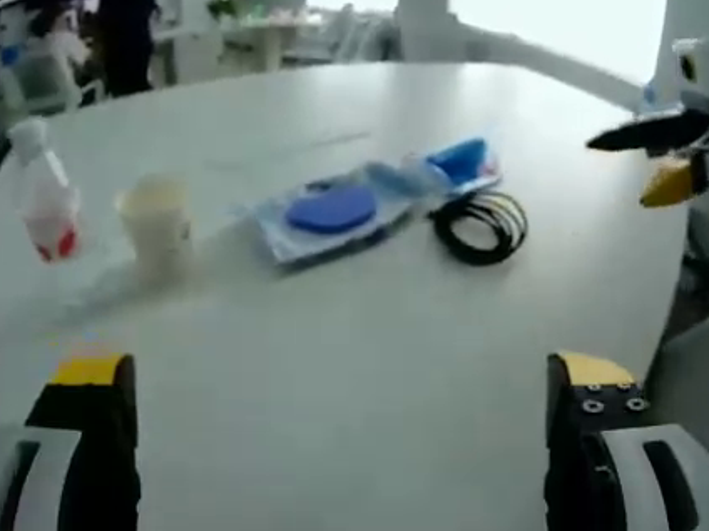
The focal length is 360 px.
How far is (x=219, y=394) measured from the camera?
0.231 m

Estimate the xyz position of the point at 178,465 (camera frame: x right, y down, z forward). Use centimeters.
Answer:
(-11.0, 13.6, 18.4)

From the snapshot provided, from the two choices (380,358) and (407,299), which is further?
(407,299)

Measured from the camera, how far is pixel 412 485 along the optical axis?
19.4cm

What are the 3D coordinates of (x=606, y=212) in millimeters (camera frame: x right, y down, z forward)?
(411, -67, 469)

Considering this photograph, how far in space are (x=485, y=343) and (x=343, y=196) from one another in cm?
23.4

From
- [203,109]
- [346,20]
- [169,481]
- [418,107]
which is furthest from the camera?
[346,20]

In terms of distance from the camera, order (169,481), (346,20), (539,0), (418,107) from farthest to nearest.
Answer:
1. (346,20)
2. (539,0)
3. (418,107)
4. (169,481)

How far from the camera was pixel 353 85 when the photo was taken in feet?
2.889

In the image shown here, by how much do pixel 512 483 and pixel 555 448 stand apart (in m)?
0.162

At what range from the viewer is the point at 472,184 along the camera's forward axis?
485 millimetres

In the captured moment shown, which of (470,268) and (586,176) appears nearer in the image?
(470,268)

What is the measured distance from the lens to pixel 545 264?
0.366m

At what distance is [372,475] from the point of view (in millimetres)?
199

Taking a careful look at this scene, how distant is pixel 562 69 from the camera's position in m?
1.792

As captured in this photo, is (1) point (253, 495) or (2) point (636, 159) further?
(2) point (636, 159)

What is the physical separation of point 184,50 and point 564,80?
9.818 feet

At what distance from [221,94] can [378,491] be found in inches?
34.79

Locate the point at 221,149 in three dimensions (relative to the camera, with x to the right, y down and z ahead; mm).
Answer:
(-216, -184, 524)

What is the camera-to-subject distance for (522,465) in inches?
7.90

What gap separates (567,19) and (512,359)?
2.485 m

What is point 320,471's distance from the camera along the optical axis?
0.198 meters

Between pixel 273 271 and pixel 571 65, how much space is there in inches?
95.28
